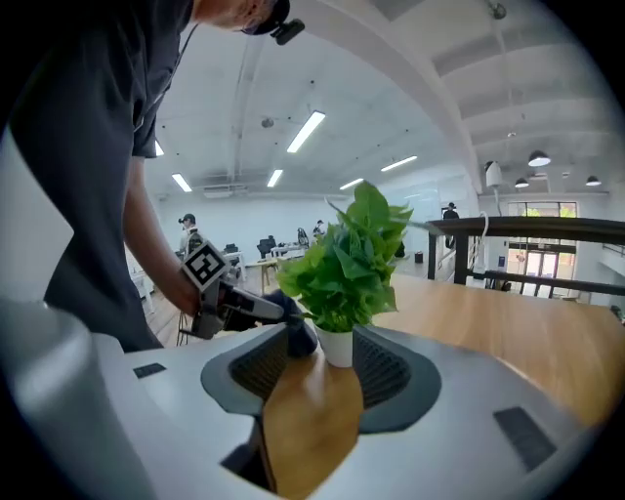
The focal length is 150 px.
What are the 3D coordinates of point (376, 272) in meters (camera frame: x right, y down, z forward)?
(0.077, 0.026, 0.178)

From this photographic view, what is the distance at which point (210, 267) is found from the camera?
0.724 feet

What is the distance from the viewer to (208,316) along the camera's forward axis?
211 mm

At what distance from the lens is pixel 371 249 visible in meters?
0.178

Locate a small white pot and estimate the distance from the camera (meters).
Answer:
[339,347], 0.217 meters

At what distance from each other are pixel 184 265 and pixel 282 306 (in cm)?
19.4

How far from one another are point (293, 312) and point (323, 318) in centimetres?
8.5

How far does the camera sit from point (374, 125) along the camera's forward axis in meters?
2.881

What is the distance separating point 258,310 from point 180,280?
14.8cm

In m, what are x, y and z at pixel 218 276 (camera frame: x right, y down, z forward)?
(-0.164, 0.042, 0.222)

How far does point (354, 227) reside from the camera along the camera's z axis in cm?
18.7

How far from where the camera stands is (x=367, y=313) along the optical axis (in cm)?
19.4

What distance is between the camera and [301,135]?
84.77 inches

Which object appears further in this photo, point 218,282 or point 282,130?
point 282,130

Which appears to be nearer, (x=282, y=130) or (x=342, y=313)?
(x=342, y=313)

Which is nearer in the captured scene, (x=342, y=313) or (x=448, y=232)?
(x=342, y=313)

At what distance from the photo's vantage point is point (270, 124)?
1775 millimetres

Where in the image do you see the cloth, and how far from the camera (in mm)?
(293, 332), 268 mm
